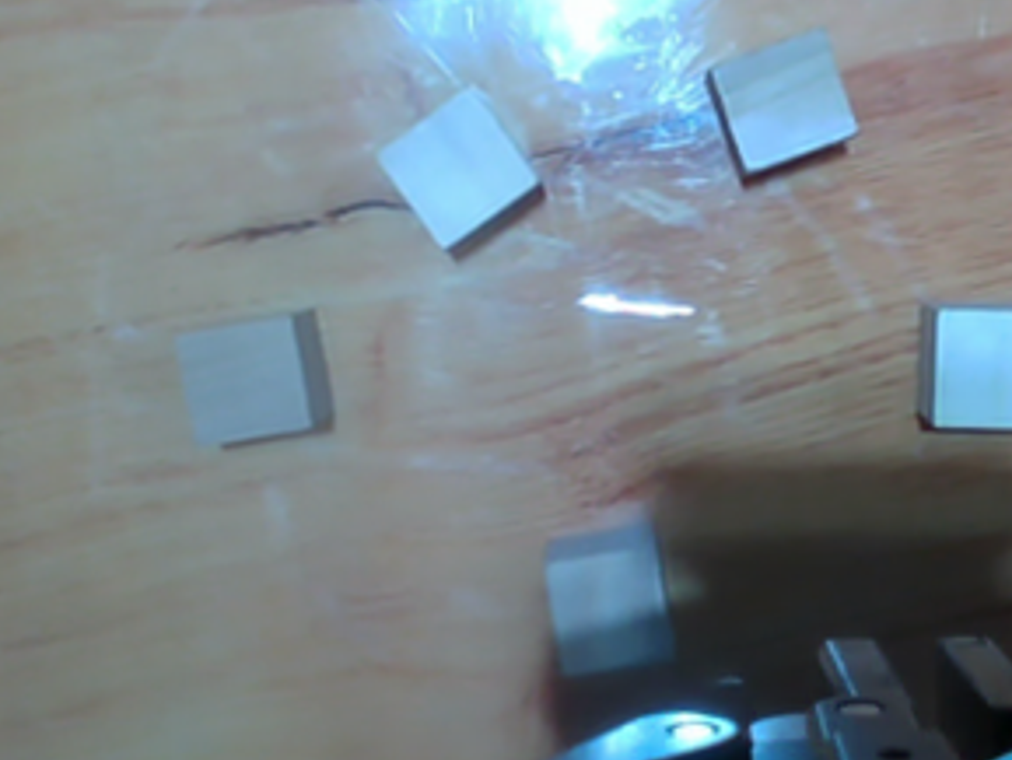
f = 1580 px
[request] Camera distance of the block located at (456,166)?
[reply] About 39.3 cm
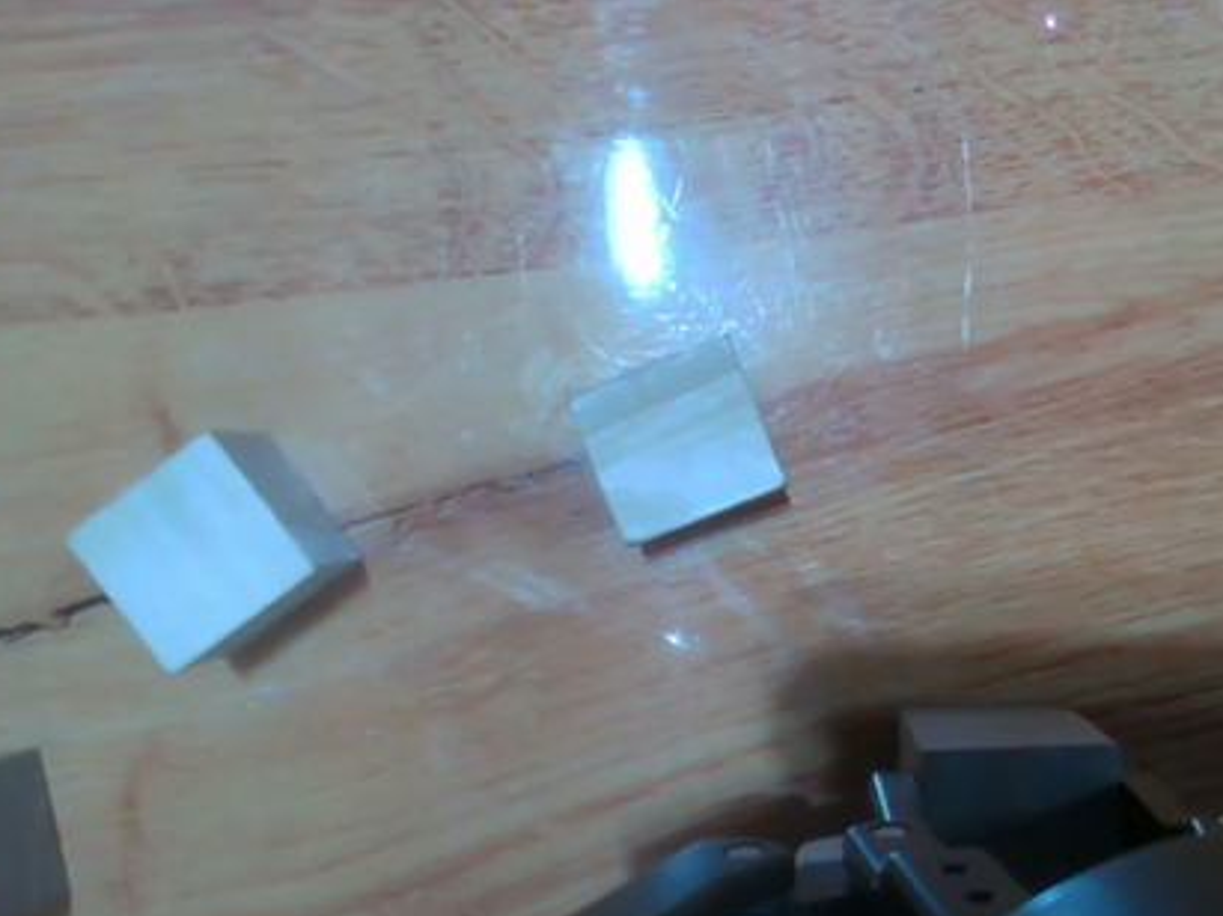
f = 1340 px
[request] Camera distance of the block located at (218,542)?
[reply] About 22.7 cm
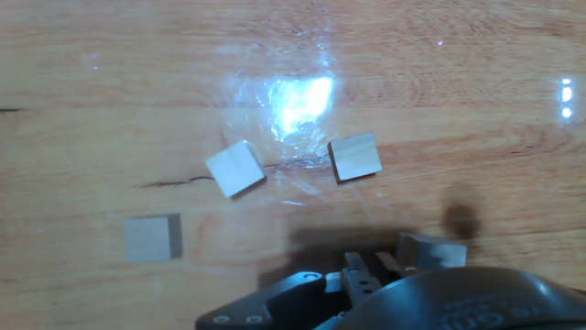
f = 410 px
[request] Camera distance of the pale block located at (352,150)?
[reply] About 28.2 cm
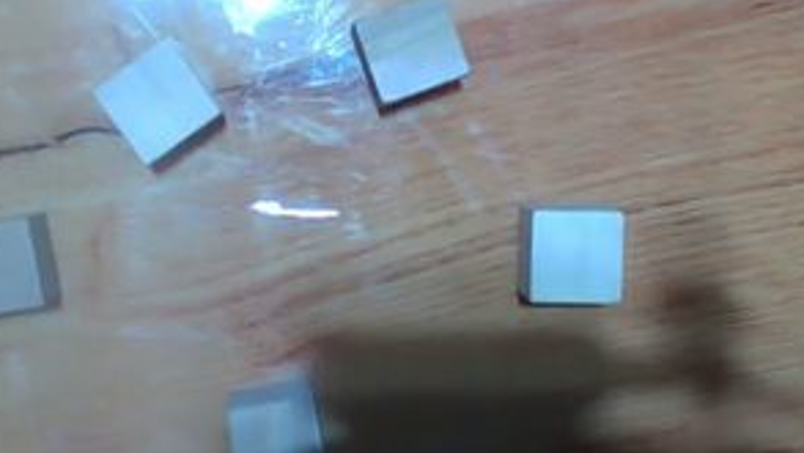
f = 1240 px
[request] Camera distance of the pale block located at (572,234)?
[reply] About 39.9 cm
